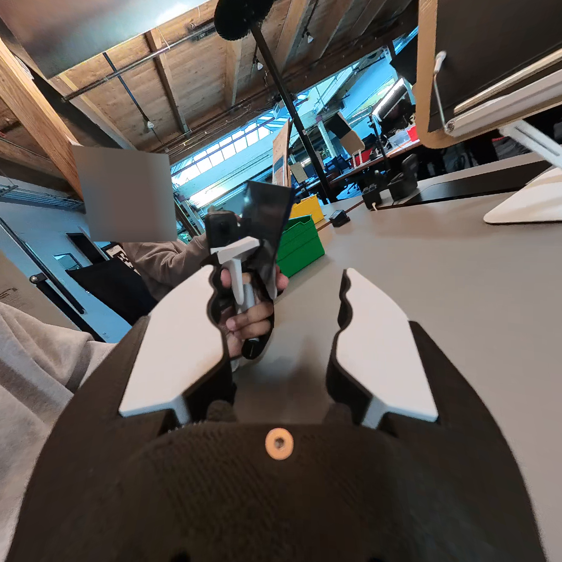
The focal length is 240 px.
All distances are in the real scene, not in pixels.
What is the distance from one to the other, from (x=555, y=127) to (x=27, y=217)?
6.46 meters

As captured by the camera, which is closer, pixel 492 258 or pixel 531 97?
pixel 531 97

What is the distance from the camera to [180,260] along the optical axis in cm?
92.6

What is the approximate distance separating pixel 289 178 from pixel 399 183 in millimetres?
728

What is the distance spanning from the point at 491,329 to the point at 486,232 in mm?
184

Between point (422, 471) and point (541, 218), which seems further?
point (541, 218)

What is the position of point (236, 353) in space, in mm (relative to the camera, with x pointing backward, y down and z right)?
(-278, 86, -52)

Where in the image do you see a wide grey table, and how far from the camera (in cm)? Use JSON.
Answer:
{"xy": [441, 273], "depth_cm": 28.7}

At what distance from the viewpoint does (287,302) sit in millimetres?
454

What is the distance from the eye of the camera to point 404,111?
2493mm

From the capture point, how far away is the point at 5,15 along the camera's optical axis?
152.5 centimetres

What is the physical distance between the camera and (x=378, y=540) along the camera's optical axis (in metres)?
0.04

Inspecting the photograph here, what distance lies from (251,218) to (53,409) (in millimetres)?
337

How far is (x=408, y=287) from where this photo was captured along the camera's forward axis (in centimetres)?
29.9

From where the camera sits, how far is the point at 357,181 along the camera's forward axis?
9.384ft

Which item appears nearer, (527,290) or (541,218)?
(527,290)

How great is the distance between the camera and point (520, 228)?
0.925 ft

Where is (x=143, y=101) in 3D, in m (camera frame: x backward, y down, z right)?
(-4.065, -3.101, -2.369)
